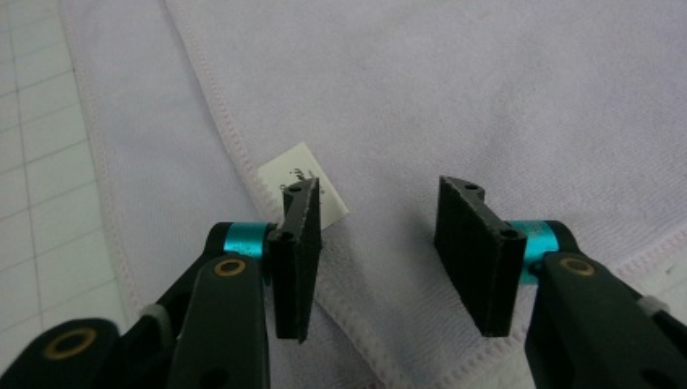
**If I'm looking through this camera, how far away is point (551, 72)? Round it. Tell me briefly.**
It's about 14 cm away.

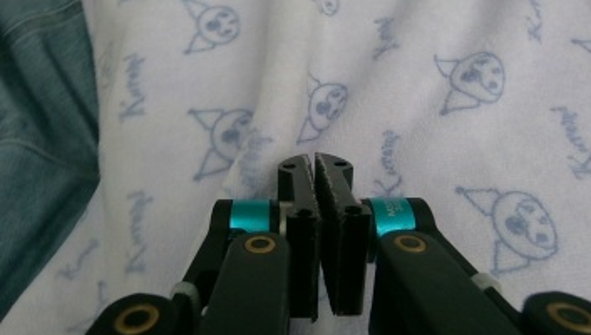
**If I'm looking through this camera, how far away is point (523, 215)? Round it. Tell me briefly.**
It's about 15 cm away.

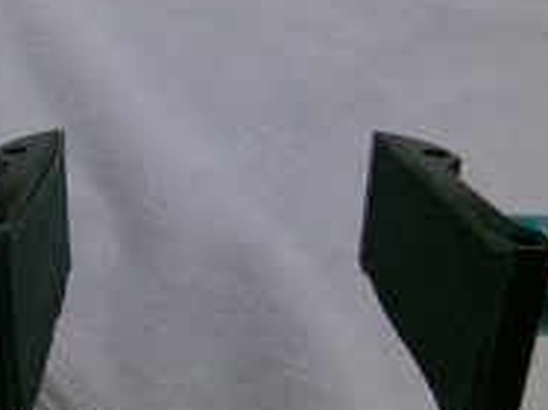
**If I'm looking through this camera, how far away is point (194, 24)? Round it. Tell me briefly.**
It's about 23 cm away.

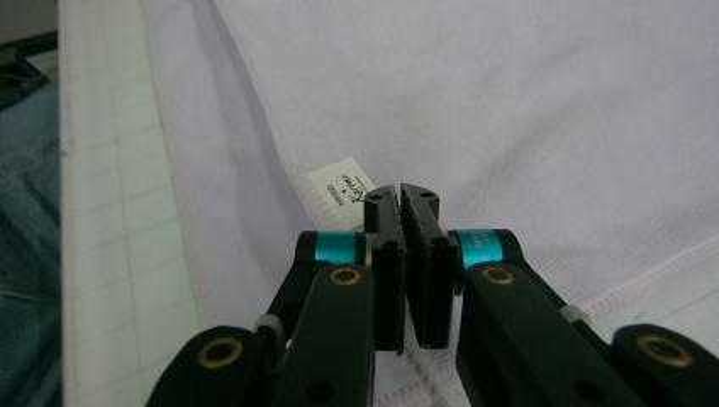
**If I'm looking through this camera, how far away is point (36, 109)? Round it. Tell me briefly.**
It's about 30 cm away.

